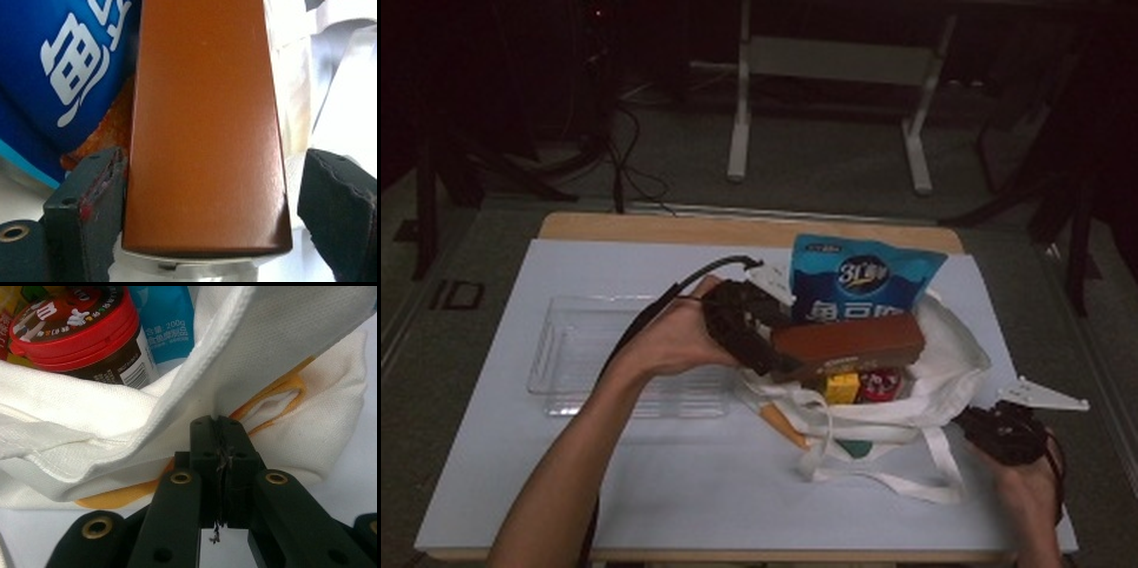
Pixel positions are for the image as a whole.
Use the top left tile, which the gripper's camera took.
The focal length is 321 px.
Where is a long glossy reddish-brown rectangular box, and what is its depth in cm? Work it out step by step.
Position in the image: (206, 123)
Opposite edges: (133, 121), (278, 121)
Span in pixels = 278 − 133 = 145 px
Physical span ≈ 5.1 cm
Depth = focal length × physical span / span in pixels = 321 × 5.1 / 145 = 11.3 cm
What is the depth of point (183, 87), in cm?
12.1
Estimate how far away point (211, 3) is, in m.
0.148
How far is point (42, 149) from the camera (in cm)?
14.4
